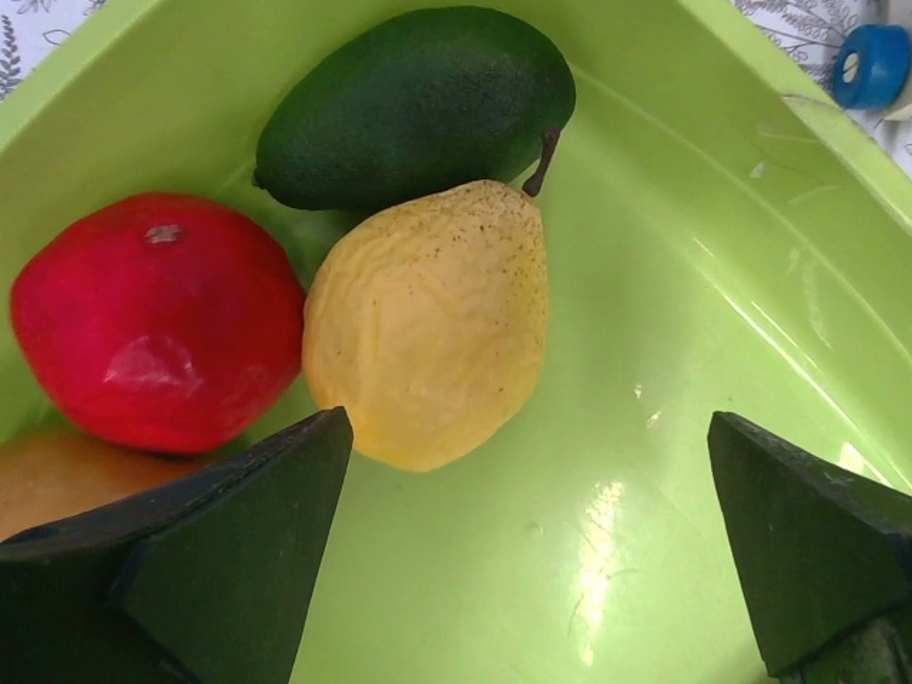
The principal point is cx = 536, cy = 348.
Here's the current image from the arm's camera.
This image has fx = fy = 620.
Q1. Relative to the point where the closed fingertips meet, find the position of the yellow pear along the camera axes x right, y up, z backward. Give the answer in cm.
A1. -2.4, 2.5, -0.4

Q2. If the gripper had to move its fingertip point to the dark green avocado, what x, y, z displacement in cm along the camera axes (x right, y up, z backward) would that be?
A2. -3.2, 8.6, -2.0

